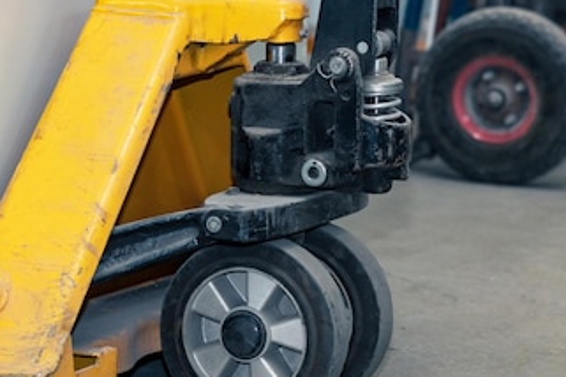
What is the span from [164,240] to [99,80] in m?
0.33

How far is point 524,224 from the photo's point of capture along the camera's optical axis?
27.4 feet

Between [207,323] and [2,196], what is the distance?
1.45 feet

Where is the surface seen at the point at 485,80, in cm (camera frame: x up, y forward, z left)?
(37, 927, -68)

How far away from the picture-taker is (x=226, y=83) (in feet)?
19.3

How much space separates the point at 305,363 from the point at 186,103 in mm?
1020

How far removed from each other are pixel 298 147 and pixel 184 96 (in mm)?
792

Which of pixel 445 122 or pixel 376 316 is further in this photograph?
pixel 445 122

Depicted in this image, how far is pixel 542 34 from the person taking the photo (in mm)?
9046

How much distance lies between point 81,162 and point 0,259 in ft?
0.73

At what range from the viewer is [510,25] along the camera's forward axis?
9133 mm

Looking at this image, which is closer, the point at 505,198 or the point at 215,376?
the point at 215,376

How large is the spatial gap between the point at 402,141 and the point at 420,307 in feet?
5.59

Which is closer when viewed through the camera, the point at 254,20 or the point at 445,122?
the point at 254,20

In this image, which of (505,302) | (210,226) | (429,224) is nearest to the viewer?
(210,226)

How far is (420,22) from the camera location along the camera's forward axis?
1017cm

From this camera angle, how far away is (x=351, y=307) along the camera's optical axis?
520 cm

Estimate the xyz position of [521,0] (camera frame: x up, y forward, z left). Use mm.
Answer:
(679, 9929, -860)

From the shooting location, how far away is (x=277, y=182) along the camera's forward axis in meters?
4.99

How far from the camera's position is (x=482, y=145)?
9292 millimetres

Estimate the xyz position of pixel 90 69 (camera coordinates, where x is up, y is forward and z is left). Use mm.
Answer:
(215, 4963, 347)

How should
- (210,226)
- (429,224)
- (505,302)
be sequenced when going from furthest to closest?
(429,224) → (505,302) → (210,226)

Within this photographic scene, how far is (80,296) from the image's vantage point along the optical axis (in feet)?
15.4
